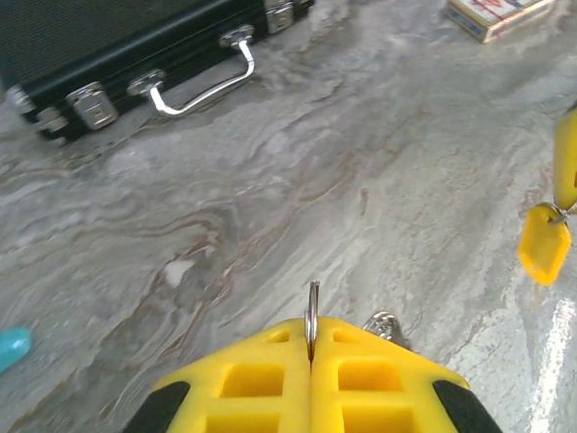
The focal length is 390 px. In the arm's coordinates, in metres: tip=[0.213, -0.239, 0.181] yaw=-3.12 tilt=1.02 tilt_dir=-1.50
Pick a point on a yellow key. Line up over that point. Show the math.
Yellow key: at (543, 243)
Spot straight below the gripper: (333, 404)
Offset right in the picture ≈ 0.097 m
Offset up in the picture ≈ 0.054 m
Picture right, in the arm's axes = (cos(yaw), sin(yaw)) = (cos(-3.12), sin(-3.12)) = (-1.000, -0.022)
Picture up, in the arm's axes = (-sin(yaw), cos(yaw)) = (0.022, -1.000)
Move = offset right · picture right + offset up · picture up = 0.097 · (-1.000, -0.022) + 0.054 · (0.022, -1.000) = (-0.096, -0.056) m
Goal = tip + move = (0.213, -0.239) + (-0.096, -0.056) = (0.117, -0.295) m
Distance to move = √((-0.096)² + (-0.056)²) = 0.111 m
Already lined up (within 0.02 m)? 0.111 ≥ 0.02, so no
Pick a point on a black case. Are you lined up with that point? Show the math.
Black case: at (130, 17)
Spot straight below the gripper: (333, 404)
Offset right in the picture ≈ -0.164 m
Offset up in the picture ≈ 0.295 m
Picture right, in the arm's axes = (cos(yaw), sin(yaw)) = (cos(-3.12), sin(-3.12)) = (-1.000, -0.022)
Picture up, in the arm's axes = (-sin(yaw), cos(yaw)) = (0.022, -1.000)
Move = offset right · picture right + offset up · picture up = -0.164 · (-1.000, -0.022) + 0.295 · (0.022, -1.000) = (0.170, -0.291) m
Goal = tip + move = (0.213, -0.239) + (0.170, -0.291) = (0.383, -0.530) m
Distance to move = √(0.170² + (-0.291)²) = 0.337 m
Lined up (within 0.02 m)? 0.337 ≥ 0.02, so no
